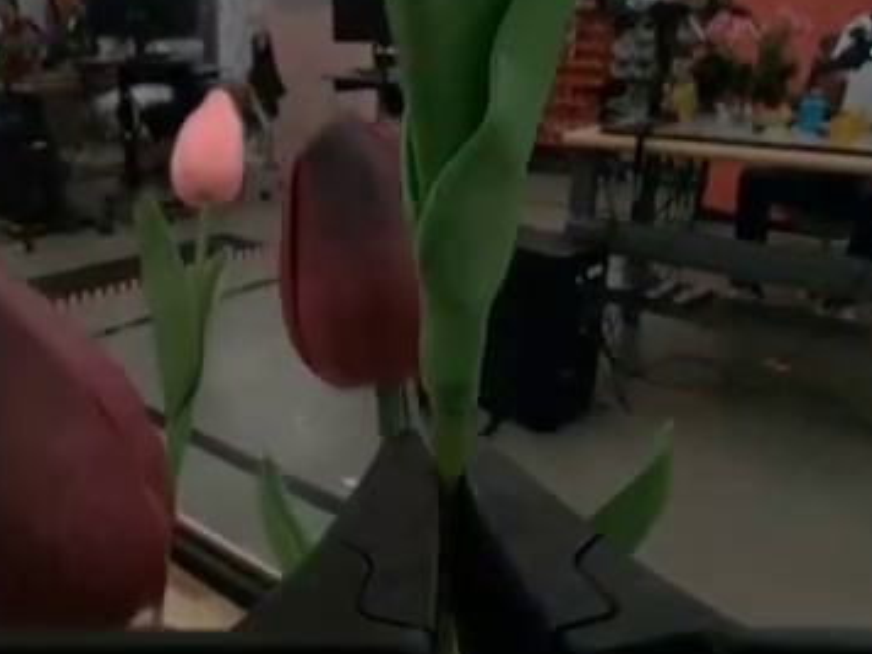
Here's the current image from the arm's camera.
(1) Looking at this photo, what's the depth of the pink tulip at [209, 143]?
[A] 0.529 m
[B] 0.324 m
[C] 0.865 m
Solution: [B] 0.324 m
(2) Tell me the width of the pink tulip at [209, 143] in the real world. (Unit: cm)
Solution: 2.8 cm.
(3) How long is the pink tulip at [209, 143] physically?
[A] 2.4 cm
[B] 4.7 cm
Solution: [B] 4.7 cm
